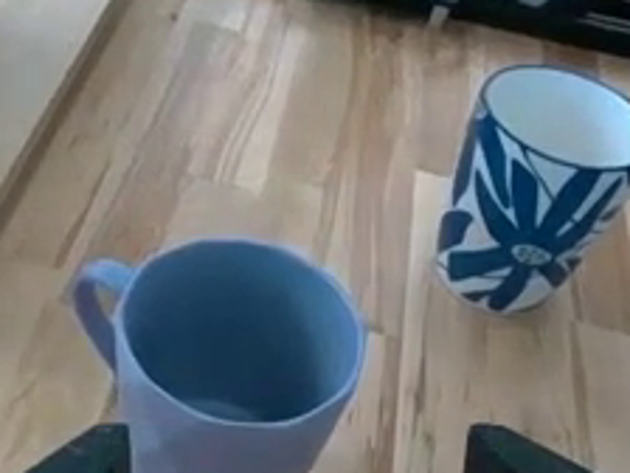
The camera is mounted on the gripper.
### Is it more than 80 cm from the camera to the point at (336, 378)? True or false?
False

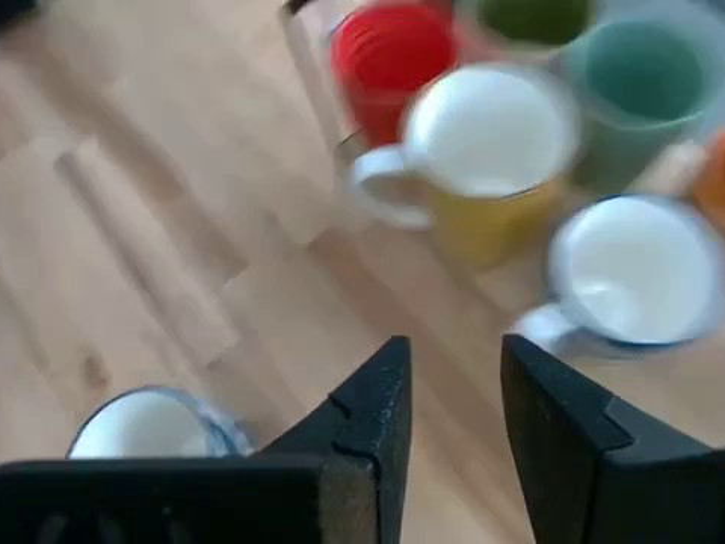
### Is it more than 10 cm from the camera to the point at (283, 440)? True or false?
False

